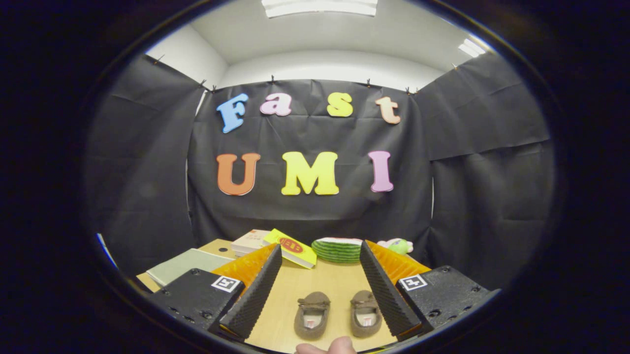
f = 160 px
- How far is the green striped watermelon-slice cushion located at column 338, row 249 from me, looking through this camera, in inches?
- I'd say 26.3 inches.
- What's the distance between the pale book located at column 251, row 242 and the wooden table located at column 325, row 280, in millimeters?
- Roughly 383 millimeters in a straight line.
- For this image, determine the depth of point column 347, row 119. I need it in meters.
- The depth is 1.064 meters.
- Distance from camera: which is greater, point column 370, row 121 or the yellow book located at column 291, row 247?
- Point column 370, row 121, by depth.
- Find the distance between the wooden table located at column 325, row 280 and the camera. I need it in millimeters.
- 524 millimeters or so.
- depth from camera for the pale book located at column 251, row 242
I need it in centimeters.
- Approximately 65.4 centimeters.
